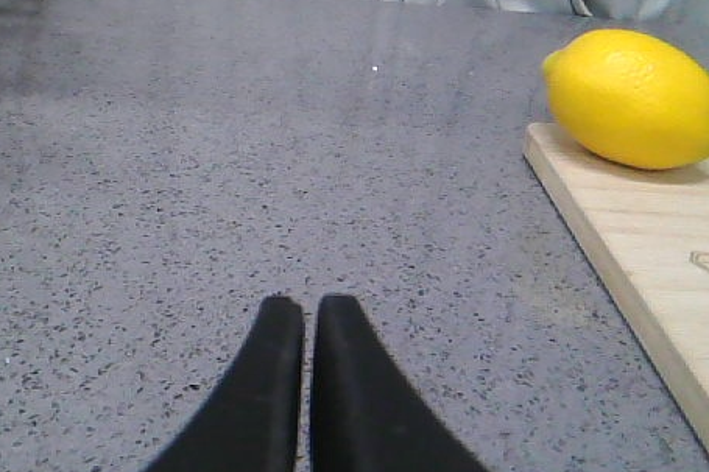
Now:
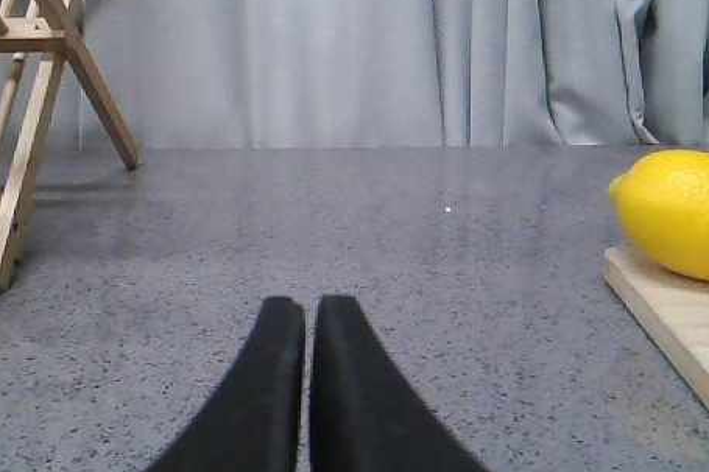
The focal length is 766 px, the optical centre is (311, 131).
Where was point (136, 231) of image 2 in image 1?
[38, 65]
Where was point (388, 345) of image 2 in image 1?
[300, 208]
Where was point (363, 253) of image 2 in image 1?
[283, 108]
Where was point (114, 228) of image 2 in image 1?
[14, 59]
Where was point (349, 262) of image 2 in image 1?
[268, 117]
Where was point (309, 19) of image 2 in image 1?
out of view
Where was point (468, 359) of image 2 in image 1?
[379, 228]
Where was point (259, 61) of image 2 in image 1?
out of view
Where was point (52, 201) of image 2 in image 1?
out of view
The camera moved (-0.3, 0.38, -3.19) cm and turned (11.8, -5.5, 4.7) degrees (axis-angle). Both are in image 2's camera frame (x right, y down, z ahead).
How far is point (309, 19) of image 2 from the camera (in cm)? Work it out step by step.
Match in image 1: out of view, so can't triangulate
Depth by eye ≈ 76.8 cm
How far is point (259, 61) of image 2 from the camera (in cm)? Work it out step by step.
Match in image 1: out of view, so can't triangulate
Depth by eye ≈ 78.8 cm
